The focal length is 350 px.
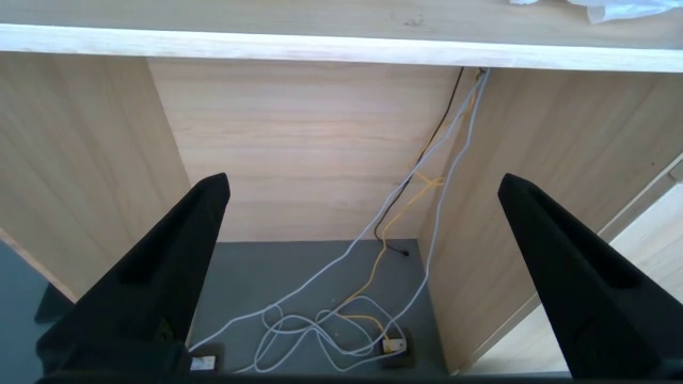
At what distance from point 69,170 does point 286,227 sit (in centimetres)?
71.0

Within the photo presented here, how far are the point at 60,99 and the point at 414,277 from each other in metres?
1.006

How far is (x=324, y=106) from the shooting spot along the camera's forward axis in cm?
85.8

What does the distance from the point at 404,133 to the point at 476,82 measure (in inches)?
8.36

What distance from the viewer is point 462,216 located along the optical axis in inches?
36.47

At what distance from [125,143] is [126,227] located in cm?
15.9

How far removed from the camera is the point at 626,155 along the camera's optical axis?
473mm

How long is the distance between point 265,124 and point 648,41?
2.426 feet

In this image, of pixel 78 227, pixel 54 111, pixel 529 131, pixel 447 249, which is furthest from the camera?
pixel 447 249

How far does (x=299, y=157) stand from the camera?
3.193 ft

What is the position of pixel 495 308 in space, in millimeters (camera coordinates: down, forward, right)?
(224, 785, 332)

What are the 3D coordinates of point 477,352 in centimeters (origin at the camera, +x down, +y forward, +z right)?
(35.0, 86.5, 32.1)

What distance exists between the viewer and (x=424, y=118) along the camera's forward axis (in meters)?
0.902

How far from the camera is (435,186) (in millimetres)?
1077

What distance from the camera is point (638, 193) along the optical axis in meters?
0.459

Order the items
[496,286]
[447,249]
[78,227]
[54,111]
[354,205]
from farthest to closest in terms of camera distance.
1. [354,205]
2. [447,249]
3. [496,286]
4. [78,227]
5. [54,111]

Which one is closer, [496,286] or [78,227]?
[78,227]

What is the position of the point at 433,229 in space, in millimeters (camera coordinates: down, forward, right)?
(78, 1122, 284)

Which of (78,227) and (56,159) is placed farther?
(78,227)

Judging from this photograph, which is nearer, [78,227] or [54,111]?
[54,111]

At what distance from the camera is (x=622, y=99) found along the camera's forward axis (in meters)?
0.478

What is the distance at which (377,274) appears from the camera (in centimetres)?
118.7

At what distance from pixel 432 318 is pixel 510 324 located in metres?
0.399
